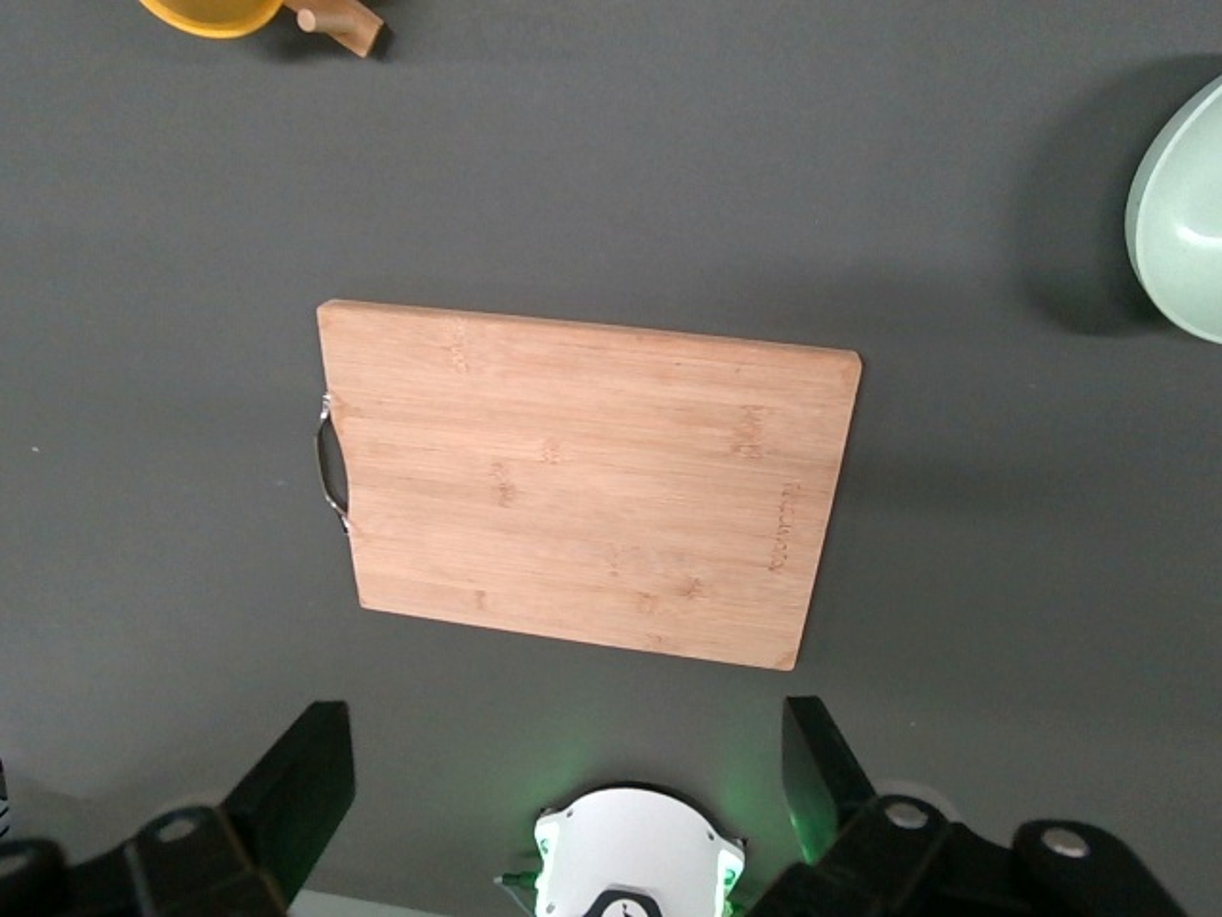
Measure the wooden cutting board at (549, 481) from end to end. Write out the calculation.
True span ≈ 32.7 cm
Edge pixels: (344, 460), (830, 511)
Apparent span = sqrt((830 - 344)^2 + (511 - 460)^2) = 489 px
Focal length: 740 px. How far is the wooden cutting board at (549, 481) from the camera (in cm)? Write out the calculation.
Depth = focal length * true span / apparent span = 740 * 32.7 / 489 = 49.5 cm
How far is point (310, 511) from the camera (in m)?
0.55
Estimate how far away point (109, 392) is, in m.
0.53
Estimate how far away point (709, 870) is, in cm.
61.4
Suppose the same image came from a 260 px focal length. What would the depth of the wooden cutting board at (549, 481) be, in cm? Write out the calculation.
Depth = focal length * true span / apparent span = 260 * 32.7 / 489 = 17.4 cm
